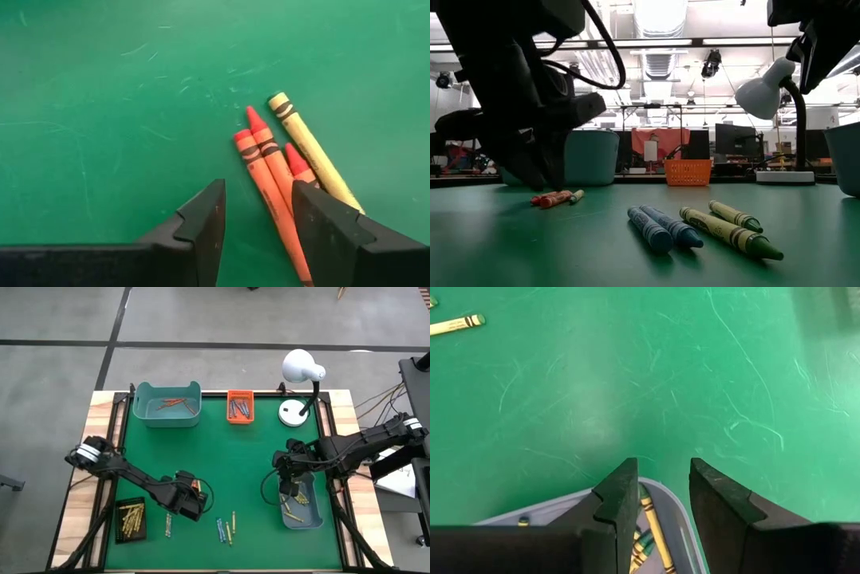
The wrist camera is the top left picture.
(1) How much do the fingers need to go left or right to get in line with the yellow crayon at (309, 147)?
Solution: Right 23 mm
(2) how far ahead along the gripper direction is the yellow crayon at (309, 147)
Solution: Roughly 13 mm
